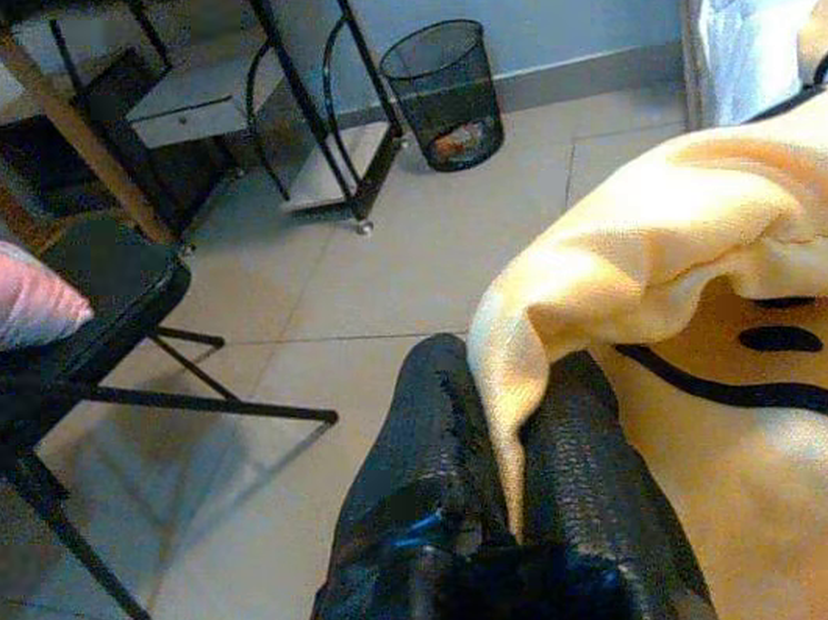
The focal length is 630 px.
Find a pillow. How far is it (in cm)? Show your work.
Pixel: (5, 303)
Opposite edges: (17, 247), (17, 347)
Apparent size = 347 − 247 = 100 px
Real size ≈ 13.1 cm
Distance from the camera = focal length × real size ÷ apparent size = 630 × 13.1 ÷ 100 = 82.5 cm
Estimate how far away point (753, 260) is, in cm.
8.1
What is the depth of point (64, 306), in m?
0.829
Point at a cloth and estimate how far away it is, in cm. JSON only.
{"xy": [803, 492], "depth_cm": 9.1}
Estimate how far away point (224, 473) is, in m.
1.033
